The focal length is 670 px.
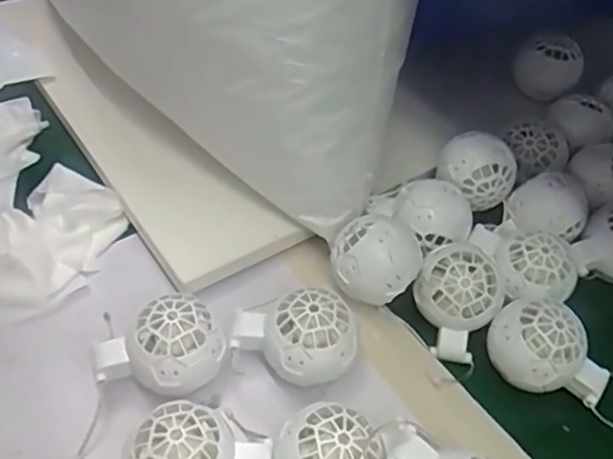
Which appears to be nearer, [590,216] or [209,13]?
[209,13]

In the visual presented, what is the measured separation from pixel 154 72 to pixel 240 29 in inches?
2.74

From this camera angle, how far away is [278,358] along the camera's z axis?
0.421 meters

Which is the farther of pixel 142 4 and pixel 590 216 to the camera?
pixel 590 216

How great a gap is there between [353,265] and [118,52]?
214mm

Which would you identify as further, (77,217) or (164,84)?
(77,217)

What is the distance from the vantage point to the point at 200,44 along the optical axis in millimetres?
435

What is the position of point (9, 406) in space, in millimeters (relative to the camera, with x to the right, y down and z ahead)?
(-190, 113, 431)

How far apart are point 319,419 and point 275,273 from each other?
15.0 centimetres

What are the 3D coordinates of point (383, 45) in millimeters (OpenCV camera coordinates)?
(52, -124, 451)

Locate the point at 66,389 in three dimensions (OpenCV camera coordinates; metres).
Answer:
(-0.155, 0.104, 0.437)

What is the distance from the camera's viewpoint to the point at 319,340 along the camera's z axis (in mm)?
418

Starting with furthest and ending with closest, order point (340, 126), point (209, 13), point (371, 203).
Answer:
1. point (371, 203)
2. point (340, 126)
3. point (209, 13)

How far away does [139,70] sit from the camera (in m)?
0.456

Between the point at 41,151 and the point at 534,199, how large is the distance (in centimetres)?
39.6

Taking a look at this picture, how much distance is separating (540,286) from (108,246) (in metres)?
0.321

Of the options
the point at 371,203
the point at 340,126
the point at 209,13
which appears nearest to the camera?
the point at 209,13

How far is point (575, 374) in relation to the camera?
0.443 meters

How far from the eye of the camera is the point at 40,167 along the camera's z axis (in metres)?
0.540

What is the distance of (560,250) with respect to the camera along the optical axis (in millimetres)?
478

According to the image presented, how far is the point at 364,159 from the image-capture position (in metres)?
0.479

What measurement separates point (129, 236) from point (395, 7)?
0.261 metres

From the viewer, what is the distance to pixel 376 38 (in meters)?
0.444
